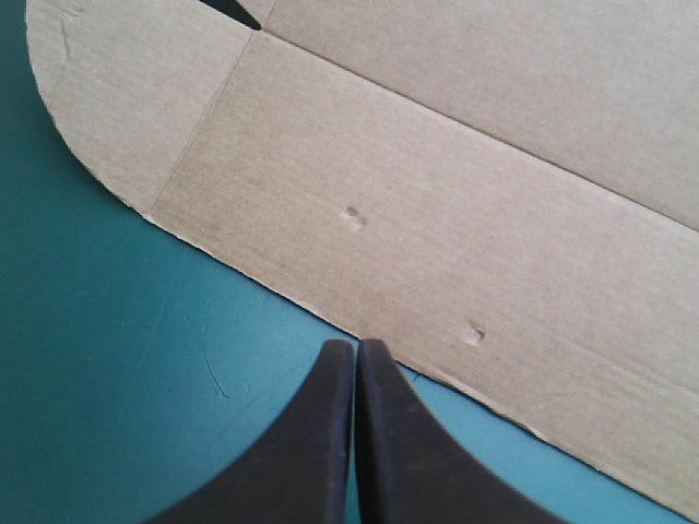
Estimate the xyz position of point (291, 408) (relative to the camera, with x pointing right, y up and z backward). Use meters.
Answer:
(-0.009, -0.028, -0.088)

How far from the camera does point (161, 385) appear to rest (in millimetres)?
213

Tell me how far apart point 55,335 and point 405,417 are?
0.181 m

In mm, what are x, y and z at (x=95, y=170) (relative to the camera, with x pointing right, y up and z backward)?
(-109, 28, -235)

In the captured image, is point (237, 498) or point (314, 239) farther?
point (314, 239)

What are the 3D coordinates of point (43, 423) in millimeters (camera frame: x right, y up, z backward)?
(-116, -71, -207)

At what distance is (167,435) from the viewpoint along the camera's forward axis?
8.14 inches

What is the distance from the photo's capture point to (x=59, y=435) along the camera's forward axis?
0.206m

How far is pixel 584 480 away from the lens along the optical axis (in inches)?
8.00

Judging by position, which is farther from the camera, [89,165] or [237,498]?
[89,165]

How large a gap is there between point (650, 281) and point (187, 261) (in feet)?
0.634

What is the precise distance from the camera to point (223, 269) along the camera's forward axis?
0.741ft

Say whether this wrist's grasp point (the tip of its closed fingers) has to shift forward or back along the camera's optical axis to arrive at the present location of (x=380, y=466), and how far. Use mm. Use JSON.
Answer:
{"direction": "back", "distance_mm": 49}

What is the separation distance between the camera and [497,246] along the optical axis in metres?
0.229

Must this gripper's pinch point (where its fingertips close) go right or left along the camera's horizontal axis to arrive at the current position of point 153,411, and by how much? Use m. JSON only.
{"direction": "left", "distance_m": 0.077}

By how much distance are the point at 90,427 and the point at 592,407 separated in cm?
19.2

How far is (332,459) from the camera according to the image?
0.242 ft

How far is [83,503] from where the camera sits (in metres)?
0.196

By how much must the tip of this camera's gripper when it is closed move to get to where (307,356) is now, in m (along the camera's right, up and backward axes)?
(-0.018, -0.016, -0.093)

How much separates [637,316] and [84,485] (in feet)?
0.731

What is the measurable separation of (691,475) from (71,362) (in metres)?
0.242

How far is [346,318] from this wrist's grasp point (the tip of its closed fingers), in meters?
0.095

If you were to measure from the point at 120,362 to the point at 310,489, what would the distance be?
0.571ft

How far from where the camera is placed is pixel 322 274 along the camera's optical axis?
0.222 meters
